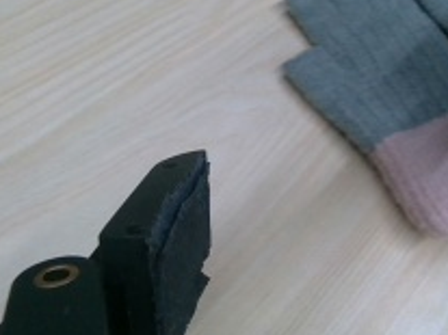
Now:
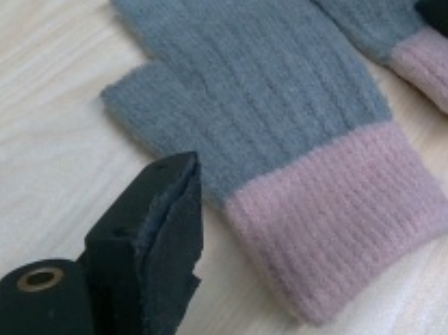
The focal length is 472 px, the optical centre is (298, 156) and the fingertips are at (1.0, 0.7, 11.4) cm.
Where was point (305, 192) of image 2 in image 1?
[430, 146]
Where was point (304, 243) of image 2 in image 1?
[433, 178]
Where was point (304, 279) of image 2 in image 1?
[434, 203]
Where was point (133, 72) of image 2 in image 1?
[303, 53]
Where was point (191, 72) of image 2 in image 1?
[344, 57]
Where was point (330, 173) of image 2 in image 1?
[446, 136]
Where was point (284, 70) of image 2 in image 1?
[409, 62]
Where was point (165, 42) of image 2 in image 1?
[325, 33]
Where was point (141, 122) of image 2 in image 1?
[312, 87]
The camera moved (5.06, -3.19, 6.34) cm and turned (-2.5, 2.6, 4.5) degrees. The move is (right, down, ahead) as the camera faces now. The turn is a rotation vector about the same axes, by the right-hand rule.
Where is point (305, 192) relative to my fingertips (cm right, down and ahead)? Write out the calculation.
Match in image 1: (430, 146)
Lens distortion: small
Without the rotation = (430, 146) rotated by (2.5, -2.6, -4.5) degrees = (405, 116)
Parallax in x = 405 - 305 = 100 px
Pixels from centre = 405 - 298 = 107 px
Depth = (focal length × move right - pixels from centre × move ahead) / parallax = (472 × 5.06 - 107 × 6.34) / 100 = (2388.32 - 678.38) / 100 = 1709.94 / 100 = 17.1 cm
Right of the camera = (x - centre x) × depth / focal length = (305 - 298) × 17.1 / 472 = 0.3 cm
Down from the camera = (y - centre y) × depth / focal length = (192 - 156) × 17.1 / 472 = 1.3 cm
From the fingertips = (right, down, depth) - fingertips = (0.3, 1.3, 17.1) - (1.0, 0.7, 11.4) = (-0.7, 0.6, 5.7) cm
Between the fingers? no
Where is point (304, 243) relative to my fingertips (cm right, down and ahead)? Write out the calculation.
Match in image 1: (433, 178)
Lens distortion: small
Without the rotation = (433, 178) rotated by (2.5, -2.6, -4.5) degrees = (411, 148)
Parallax in x = 411 - 304 = 107 px
Pixels from centre = 411 - 298 = 113 px
Depth = (focal length × move right - pixels from centre × move ahead) / parallax = (472 × 5.06 - 113 × 6.34) / 107 = (2388.32 - 716.42) / 107 = 1671.9 / 107 = 15.6 cm
Right of the camera = (x - centre x) × depth / focal length = (304 - 298) × 15.6 / 472 = 0.2 cm
Down from the camera = (y - centre y) × depth / focal length = (243 - 156) × 15.6 / 472 = 2.9 cm
From the fingertips = (right, down, depth) - fingertips = (0.2, 2.9, 15.6) - (1.0, 0.7, 11.4) = (-0.8, 2.2, 4.2) cm
Between the fingers? no
